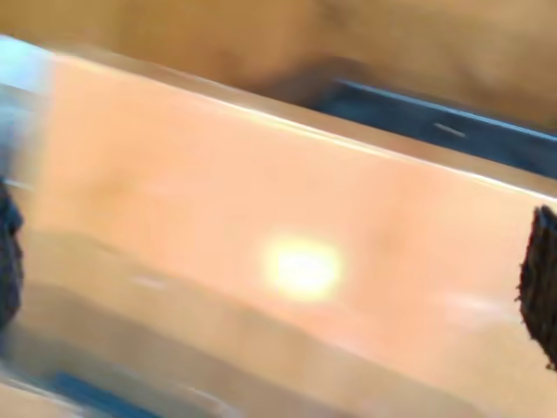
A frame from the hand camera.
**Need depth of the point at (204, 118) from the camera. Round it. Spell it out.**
thirty-one centimetres

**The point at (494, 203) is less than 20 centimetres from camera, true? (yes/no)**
no

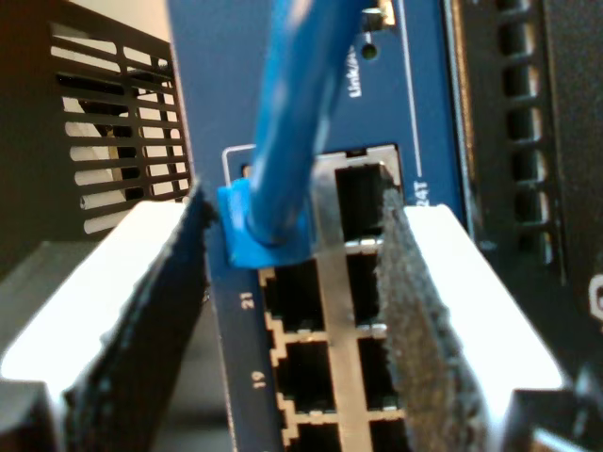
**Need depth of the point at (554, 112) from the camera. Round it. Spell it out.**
eight centimetres

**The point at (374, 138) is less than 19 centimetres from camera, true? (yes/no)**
yes

